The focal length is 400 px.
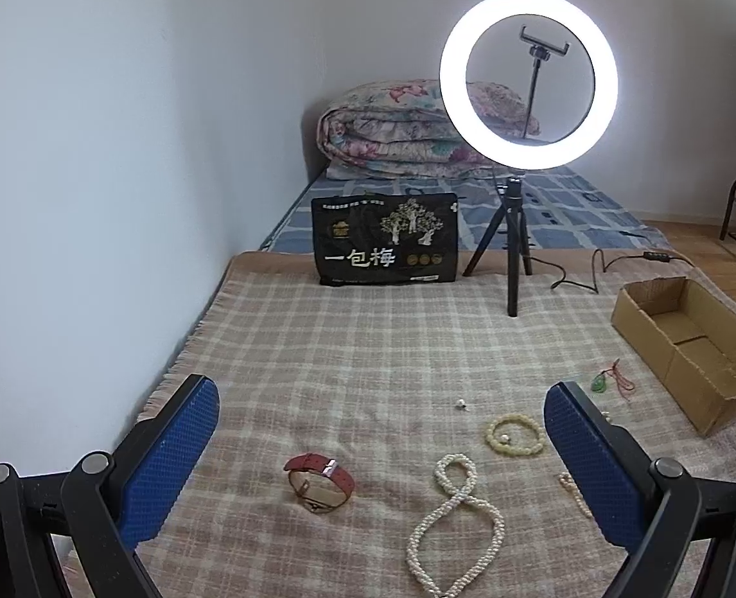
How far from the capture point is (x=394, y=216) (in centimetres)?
60.7

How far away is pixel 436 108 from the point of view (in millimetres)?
1104

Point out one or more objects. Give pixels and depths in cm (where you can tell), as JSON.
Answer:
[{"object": "red-strapped watch", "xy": [320, 483], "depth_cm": 31.5}, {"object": "yellow bead bracelet", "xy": [515, 435]}, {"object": "black printed bag", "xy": [385, 239], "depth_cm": 62.0}, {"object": "cardboard box", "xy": [698, 352], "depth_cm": 42.0}, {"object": "figure eight", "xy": [457, 525], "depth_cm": 29.6}, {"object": "lit ring light", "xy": [529, 79]}]

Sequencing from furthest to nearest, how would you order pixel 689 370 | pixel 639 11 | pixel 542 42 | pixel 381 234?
pixel 639 11 > pixel 381 234 > pixel 542 42 > pixel 689 370

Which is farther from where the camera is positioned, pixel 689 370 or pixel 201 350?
pixel 201 350

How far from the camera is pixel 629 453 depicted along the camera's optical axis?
7.0 cm

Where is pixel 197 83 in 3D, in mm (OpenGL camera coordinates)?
(-275, 336, -519)

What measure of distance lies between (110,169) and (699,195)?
98.08 inches

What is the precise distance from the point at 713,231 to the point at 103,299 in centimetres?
254.4

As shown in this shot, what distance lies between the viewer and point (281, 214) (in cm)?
101.4

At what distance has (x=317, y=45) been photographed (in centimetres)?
128.2

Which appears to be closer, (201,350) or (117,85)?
(117,85)

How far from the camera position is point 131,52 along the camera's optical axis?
0.348 metres

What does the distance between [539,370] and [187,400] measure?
0.445 meters

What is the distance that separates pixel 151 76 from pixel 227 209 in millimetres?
312

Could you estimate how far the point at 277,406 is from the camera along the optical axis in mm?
419

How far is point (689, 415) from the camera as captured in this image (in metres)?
0.335

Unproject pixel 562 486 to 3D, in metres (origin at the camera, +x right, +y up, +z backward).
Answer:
(0.181, -0.181, -0.311)
